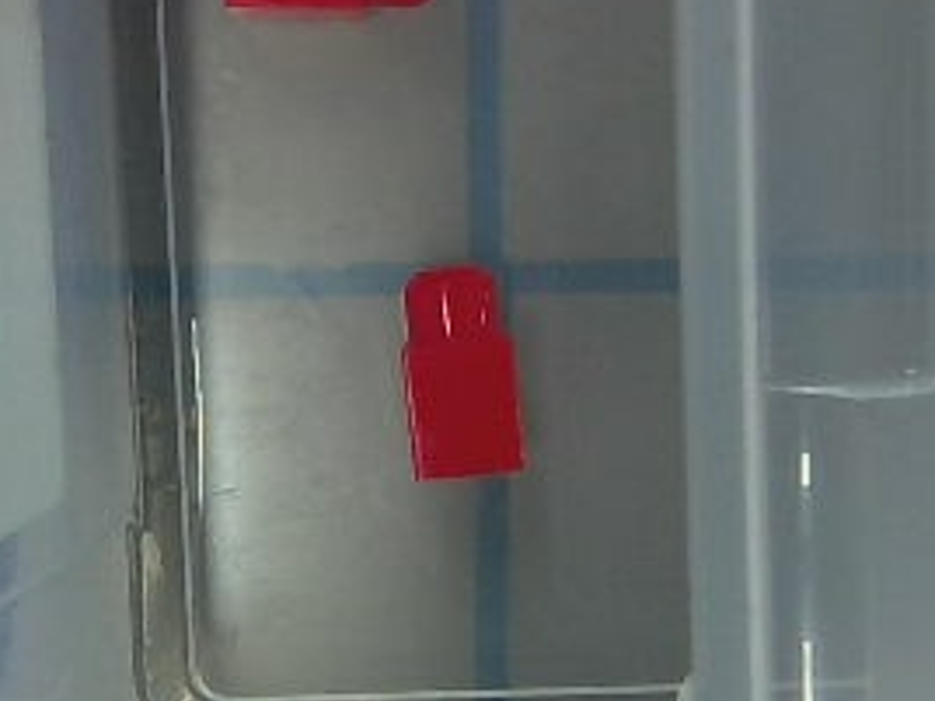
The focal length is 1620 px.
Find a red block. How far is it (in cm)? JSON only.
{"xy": [458, 357], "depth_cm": 43.9}
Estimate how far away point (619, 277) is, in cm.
46.9
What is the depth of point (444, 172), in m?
0.47
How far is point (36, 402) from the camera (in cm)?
39.0
